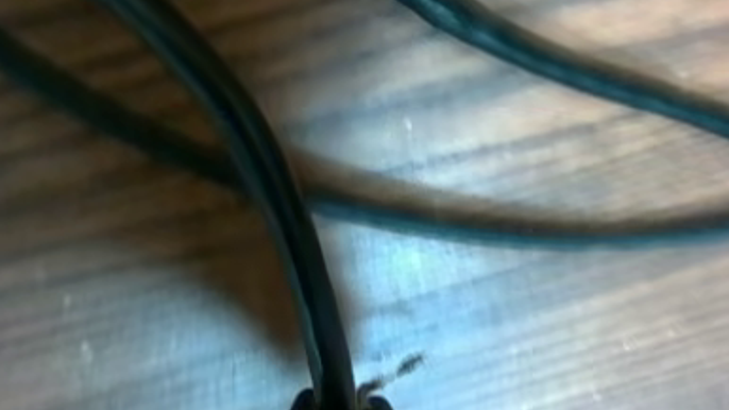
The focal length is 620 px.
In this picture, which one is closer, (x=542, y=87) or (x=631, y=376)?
(x=542, y=87)

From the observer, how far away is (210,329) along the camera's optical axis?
95 millimetres

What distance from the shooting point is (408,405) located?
11.2cm

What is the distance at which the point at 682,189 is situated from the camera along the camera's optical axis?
0.100m

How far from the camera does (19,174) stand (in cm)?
7.8

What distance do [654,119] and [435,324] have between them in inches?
1.84

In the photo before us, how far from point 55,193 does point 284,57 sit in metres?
0.035

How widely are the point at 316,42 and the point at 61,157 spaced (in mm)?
36

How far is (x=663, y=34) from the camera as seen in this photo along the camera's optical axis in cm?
8.6

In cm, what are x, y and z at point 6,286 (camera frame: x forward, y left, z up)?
(8.5, 5.0, -1.1)

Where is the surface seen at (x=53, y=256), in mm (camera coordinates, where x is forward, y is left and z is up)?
(84, 43, -7)

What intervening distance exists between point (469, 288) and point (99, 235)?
0.057 meters

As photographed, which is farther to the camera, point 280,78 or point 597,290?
point 597,290

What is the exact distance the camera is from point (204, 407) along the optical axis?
10.3 cm

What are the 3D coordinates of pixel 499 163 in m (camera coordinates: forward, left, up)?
(0.091, -0.020, 0.006)

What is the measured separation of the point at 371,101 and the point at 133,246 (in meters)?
0.039

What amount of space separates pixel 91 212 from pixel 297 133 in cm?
3.0

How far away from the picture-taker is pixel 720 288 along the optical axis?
0.113 meters

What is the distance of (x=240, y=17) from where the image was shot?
0.242 feet

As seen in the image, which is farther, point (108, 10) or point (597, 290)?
point (597, 290)

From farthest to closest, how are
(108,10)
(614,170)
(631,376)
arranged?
(631,376) > (614,170) > (108,10)

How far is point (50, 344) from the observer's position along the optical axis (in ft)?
0.298

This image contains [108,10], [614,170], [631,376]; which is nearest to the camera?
[108,10]
